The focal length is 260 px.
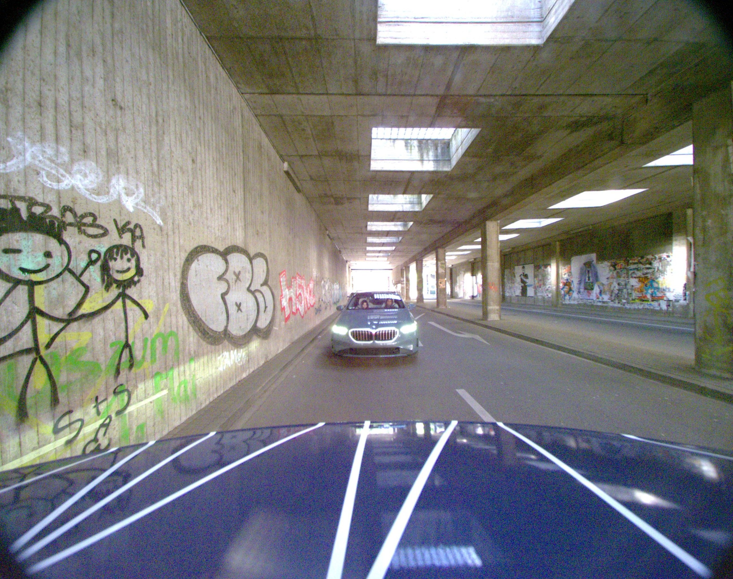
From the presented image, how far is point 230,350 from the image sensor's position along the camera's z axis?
4021 millimetres

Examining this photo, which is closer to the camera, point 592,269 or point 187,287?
point 187,287

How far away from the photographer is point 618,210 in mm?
11564

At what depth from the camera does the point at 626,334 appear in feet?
27.0

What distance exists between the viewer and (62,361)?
5.94ft

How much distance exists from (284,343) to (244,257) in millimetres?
2941

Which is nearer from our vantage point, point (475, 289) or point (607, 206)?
point (607, 206)

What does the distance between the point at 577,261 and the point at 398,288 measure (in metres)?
23.7

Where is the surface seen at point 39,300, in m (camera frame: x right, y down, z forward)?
(-2.15, 0.05, 1.69)

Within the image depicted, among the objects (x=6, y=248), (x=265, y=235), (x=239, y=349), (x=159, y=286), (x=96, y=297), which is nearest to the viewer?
(x=6, y=248)

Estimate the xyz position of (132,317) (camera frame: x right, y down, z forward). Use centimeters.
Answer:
(-216, 23, 236)

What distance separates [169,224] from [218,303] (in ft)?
4.07

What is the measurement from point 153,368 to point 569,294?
68.8 ft

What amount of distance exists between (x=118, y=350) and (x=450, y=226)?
13358 millimetres

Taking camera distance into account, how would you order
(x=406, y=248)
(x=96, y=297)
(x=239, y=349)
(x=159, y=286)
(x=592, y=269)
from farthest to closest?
(x=406, y=248) > (x=592, y=269) > (x=239, y=349) > (x=159, y=286) > (x=96, y=297)

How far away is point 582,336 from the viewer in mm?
8059

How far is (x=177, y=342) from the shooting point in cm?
291

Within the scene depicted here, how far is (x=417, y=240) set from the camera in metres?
17.4

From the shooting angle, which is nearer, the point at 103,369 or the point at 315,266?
the point at 103,369

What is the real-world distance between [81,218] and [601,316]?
18.2m

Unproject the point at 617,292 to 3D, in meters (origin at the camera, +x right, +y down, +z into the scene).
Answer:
(13.24, 0.01, 13.64)

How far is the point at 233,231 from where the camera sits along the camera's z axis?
423 centimetres

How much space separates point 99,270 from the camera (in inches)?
81.5
